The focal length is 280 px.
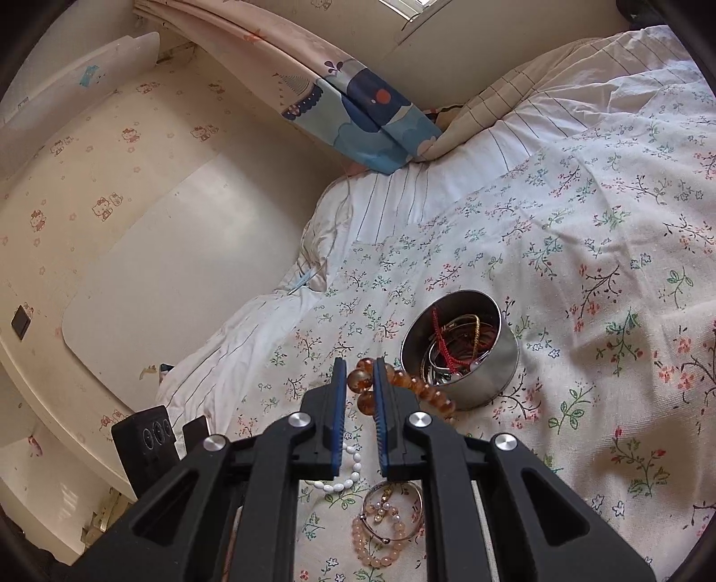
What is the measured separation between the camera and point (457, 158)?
644 mm

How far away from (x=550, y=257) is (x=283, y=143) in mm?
1243

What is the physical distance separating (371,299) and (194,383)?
1.460 ft

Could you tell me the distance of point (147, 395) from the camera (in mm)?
612

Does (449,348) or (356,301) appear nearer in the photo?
(449,348)

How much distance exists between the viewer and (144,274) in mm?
685

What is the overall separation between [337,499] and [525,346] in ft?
0.717

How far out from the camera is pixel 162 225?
0.742m

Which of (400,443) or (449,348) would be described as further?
(449,348)

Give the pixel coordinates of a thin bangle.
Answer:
[387,524]

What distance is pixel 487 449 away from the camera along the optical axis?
0.067 meters

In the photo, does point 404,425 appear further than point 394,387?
No

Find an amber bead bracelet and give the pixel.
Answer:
[405, 385]

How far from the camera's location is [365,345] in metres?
0.420

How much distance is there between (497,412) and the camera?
0.590 ft

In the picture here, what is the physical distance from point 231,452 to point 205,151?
1196 mm

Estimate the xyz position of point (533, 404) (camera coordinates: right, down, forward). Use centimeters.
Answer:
(12.7, 7.6, 16.2)

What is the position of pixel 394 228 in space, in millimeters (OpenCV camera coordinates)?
(87, -180, 670)

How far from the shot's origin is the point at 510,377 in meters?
0.198
